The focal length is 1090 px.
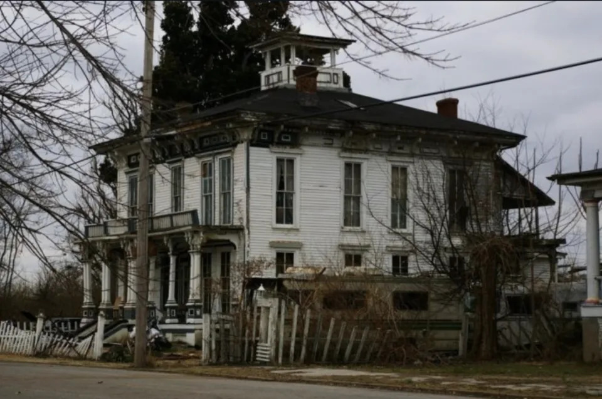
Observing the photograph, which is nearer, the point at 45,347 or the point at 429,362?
the point at 429,362

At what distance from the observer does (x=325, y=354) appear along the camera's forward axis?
28.4m

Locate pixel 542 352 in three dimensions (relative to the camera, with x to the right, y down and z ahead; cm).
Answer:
(661, 421, 2975)

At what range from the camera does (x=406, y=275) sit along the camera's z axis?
3397cm

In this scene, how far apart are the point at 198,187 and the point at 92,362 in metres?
10.8

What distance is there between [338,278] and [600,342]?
23.9ft

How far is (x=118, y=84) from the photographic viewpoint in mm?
10414

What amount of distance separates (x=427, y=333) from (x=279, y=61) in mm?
18716

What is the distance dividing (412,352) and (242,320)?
182 inches

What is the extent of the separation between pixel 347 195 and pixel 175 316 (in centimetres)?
773

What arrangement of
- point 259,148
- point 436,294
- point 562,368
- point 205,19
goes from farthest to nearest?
1. point 259,148
2. point 436,294
3. point 562,368
4. point 205,19

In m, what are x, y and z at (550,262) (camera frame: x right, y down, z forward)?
(7.92, 2.01, 34.38)

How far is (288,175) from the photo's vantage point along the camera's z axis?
39.2 m

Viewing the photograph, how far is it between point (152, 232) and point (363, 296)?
482 inches

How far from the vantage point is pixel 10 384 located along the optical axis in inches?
816

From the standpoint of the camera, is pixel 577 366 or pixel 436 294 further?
pixel 436 294

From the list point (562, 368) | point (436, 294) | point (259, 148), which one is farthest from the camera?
point (259, 148)

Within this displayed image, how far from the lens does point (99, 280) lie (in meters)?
52.5

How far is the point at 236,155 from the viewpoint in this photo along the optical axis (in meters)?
38.6

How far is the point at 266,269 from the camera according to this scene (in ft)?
125

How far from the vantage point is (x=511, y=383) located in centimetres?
2116

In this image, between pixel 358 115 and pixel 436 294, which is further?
pixel 358 115

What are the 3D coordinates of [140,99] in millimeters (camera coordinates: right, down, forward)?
(-1570, -973, 10594)
